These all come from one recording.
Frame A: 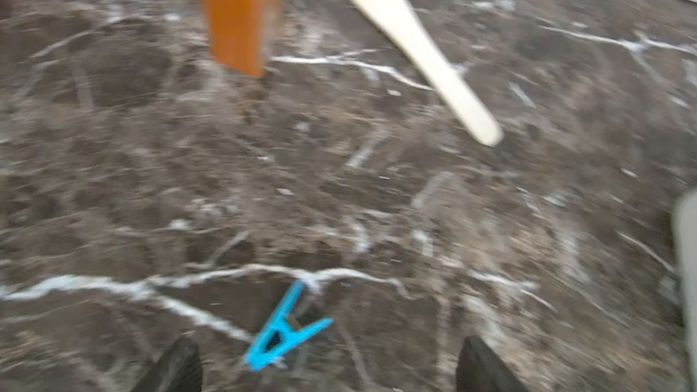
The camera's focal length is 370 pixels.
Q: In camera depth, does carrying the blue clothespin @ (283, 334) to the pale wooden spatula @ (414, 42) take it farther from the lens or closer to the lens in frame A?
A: Farther.
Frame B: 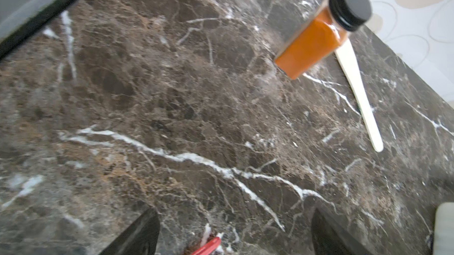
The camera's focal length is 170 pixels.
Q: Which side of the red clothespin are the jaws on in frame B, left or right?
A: Right.
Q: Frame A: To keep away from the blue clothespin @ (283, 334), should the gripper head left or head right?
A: Right.
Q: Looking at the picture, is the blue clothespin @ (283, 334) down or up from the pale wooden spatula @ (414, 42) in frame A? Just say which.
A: Down.
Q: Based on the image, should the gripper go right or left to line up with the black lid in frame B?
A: Right.
